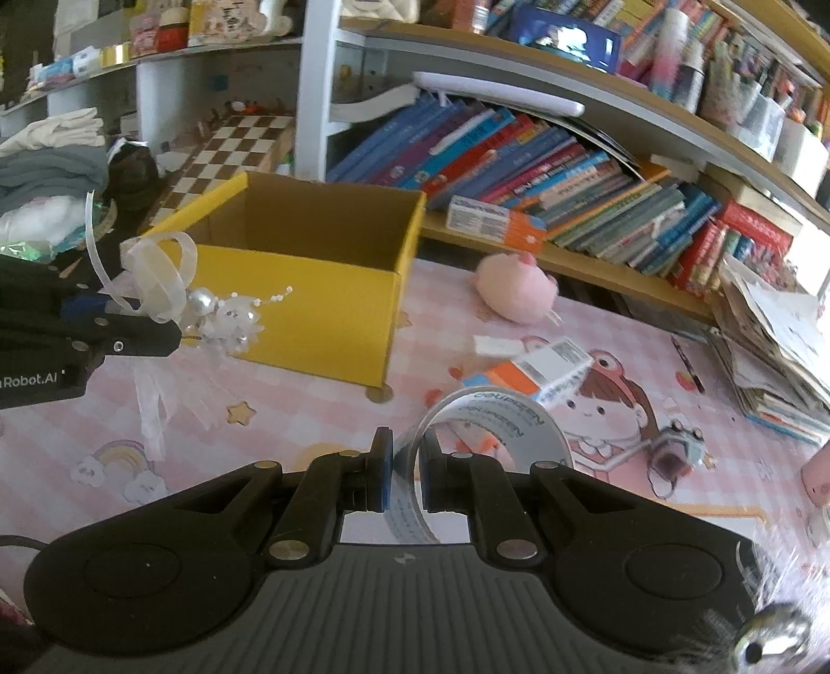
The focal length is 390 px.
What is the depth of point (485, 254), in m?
0.60
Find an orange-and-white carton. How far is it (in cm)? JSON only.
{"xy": [539, 371], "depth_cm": 31.9}
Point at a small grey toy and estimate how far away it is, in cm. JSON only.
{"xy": [674, 451], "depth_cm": 28.7}
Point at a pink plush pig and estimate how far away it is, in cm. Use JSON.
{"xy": [516, 290], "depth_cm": 41.7}
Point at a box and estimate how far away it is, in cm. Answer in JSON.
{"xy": [321, 311], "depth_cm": 30.1}
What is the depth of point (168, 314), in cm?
14.6
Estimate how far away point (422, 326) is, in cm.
43.0
